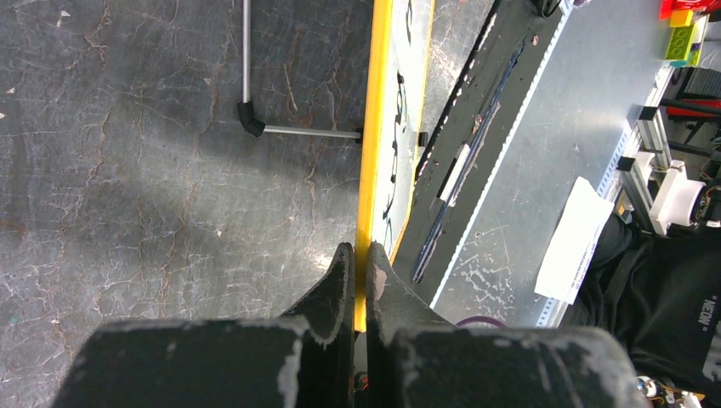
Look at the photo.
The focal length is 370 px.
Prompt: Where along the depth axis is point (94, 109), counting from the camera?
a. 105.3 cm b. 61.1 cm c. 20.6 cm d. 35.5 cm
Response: c

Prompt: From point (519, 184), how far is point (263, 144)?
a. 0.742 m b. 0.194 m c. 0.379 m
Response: c

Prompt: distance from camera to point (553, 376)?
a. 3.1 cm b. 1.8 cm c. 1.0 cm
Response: a

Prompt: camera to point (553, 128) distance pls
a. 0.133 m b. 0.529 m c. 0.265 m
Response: b

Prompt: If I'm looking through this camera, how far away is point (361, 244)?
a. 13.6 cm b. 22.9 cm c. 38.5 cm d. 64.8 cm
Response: a

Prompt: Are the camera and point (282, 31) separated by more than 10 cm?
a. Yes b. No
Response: a

